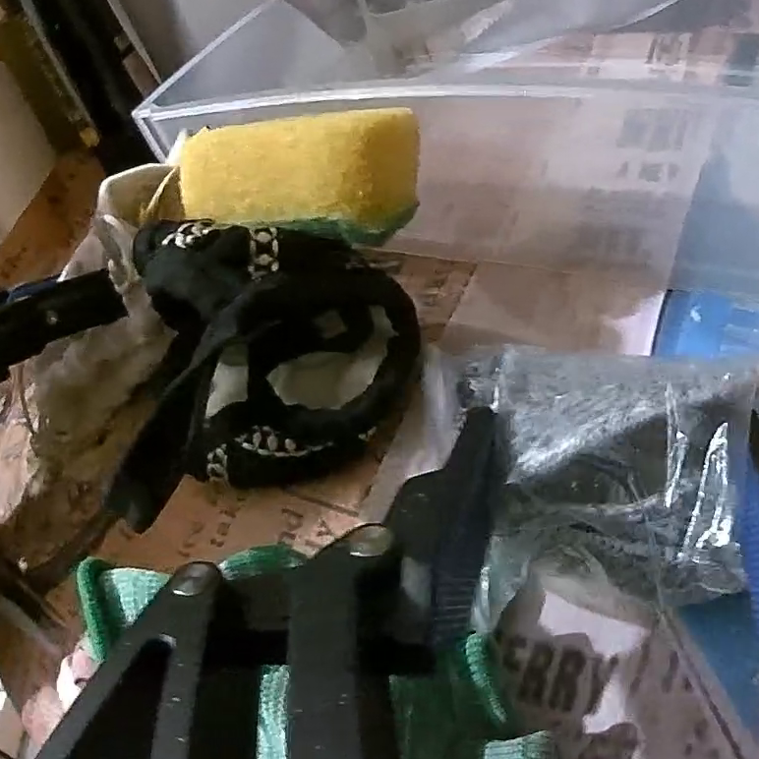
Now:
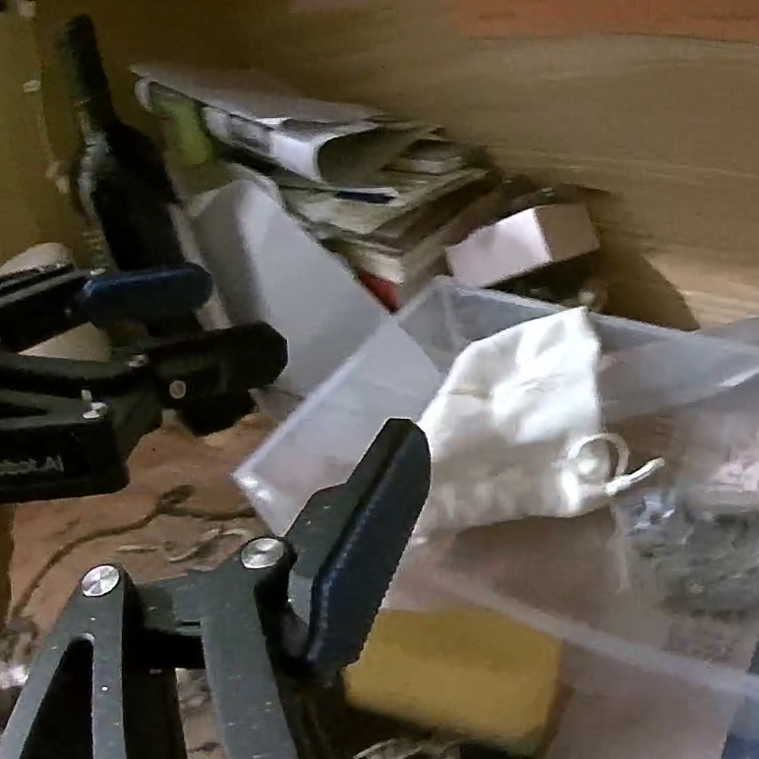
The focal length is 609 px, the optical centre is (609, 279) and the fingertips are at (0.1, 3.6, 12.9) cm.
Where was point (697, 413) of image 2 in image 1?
[616, 35]
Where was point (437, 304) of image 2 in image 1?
out of view
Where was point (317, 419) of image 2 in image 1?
[208, 64]
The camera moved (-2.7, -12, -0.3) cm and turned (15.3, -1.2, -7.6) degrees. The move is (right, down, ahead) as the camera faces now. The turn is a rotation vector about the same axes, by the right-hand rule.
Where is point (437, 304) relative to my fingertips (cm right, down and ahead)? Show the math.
Match in image 1: out of view, so can't triangulate
Depth by eye ~ 32.8 cm
Right of the camera ~ -9.5 cm
Down from the camera ~ 1.4 cm
From the fingertips = (right, down, depth) - fingertips = (-9.5, 1.4, 32.8) - (0.1, 3.6, 12.9) = (-9.6, -2.2, 19.9) cm
Would the fingertips close on that exact spot? no
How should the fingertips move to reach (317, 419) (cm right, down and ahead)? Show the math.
Match in image 1: (208, 64)
Lens distortion: too large to triangulate
Depth by eye ~ 24.9 cm
Right of the camera ~ -13.3 cm
Down from the camera ~ 6.3 cm
From the fingertips = (right, down, depth) - fingertips = (-13.3, 6.3, 24.9) - (0.1, 3.6, 12.9) = (-13.4, 2.7, 12.0) cm
Would the fingertips close on that exact spot? no
